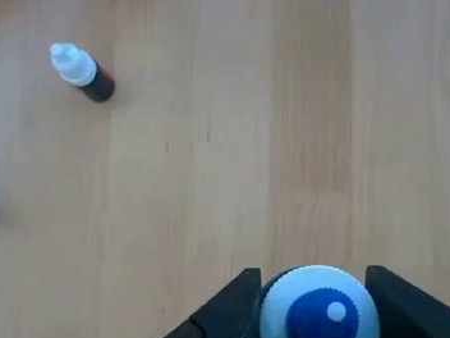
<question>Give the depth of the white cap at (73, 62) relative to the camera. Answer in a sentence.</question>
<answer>The image puts the white cap at (73, 62) at a depth of 0.205m.</answer>
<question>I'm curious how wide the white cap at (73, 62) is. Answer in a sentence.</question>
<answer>The width across the white cap at (73, 62) works out to 0.017m.</answer>
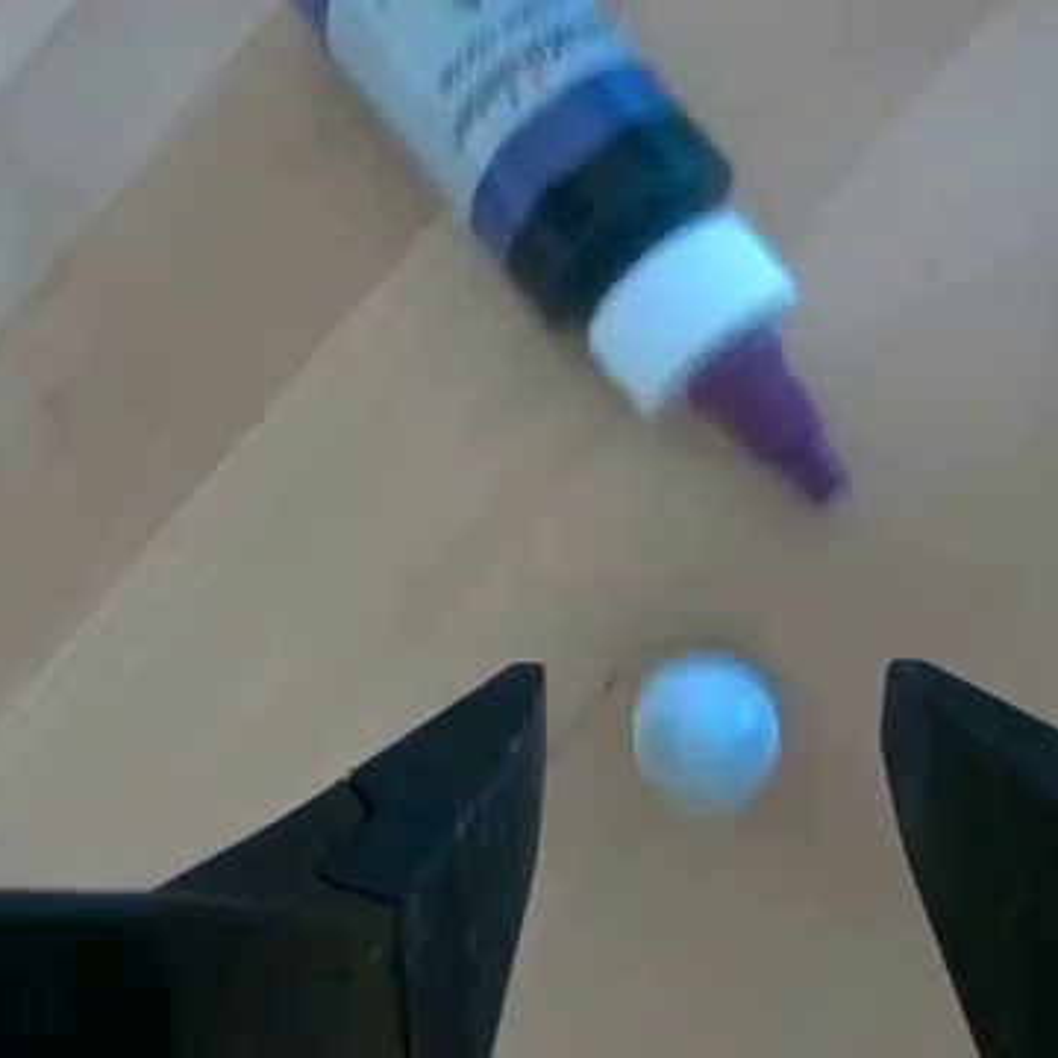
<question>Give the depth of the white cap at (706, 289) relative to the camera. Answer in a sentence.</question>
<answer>The image puts the white cap at (706, 289) at a depth of 0.124m.</answer>
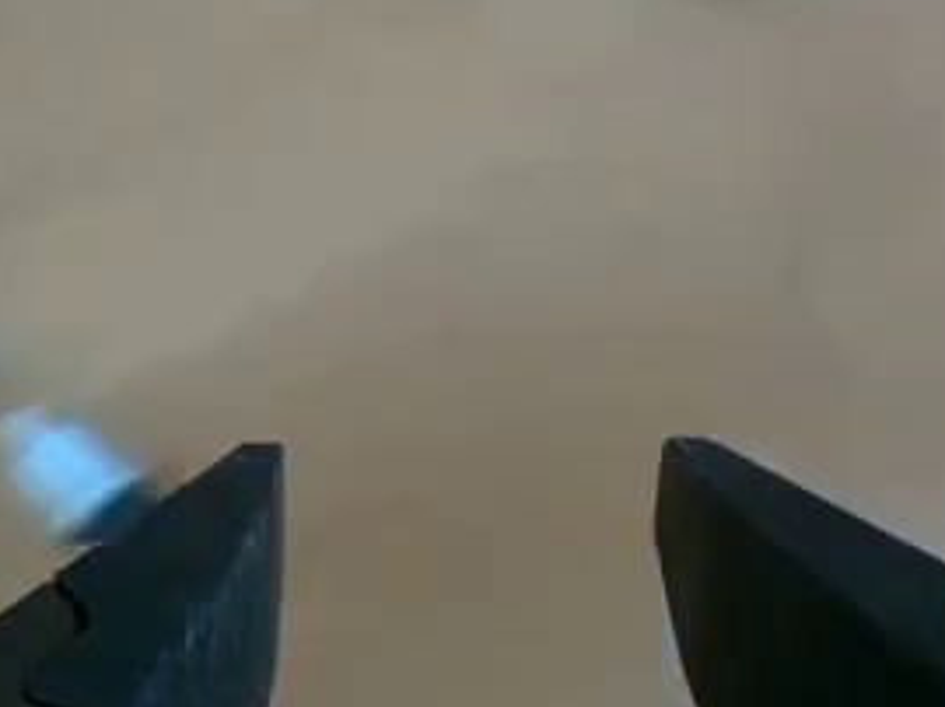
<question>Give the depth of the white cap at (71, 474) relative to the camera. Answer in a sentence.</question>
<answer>The image puts the white cap at (71, 474) at a depth of 0.225m.</answer>
